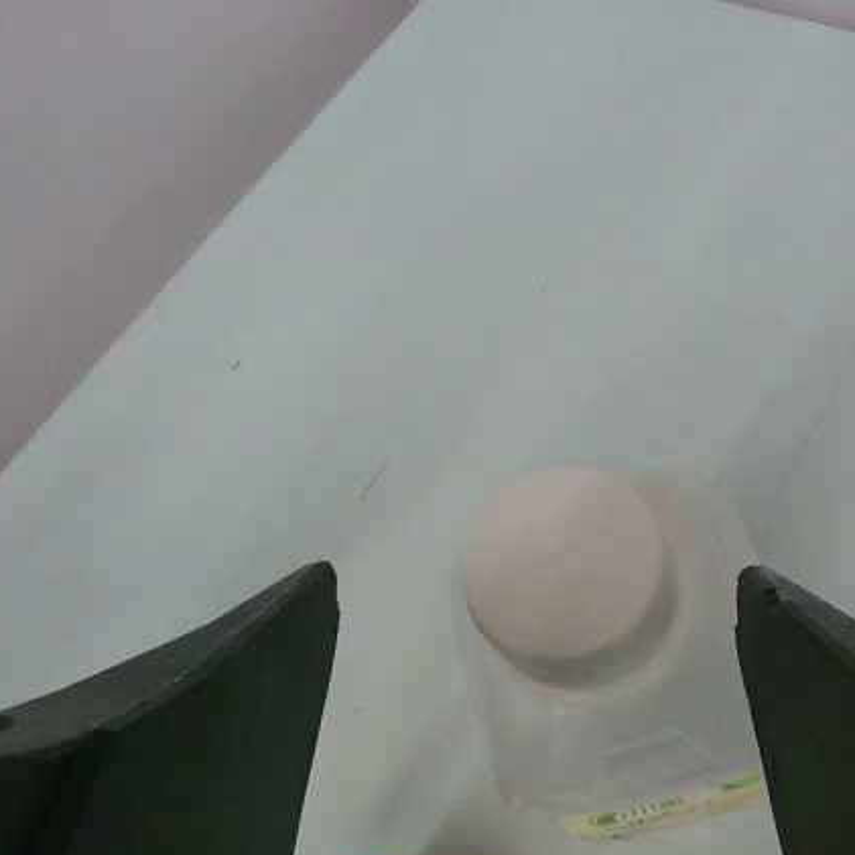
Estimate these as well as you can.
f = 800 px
[request] Hey, quick question: would the white cap at 561,567 be too wide for the gripper if the fingers open to 20 millimeters?
[reply] yep
[request] In this wrist photo, which way must the white cap at 561,567 be shifted sideways to sit at the horizontal centre?
[reply] left
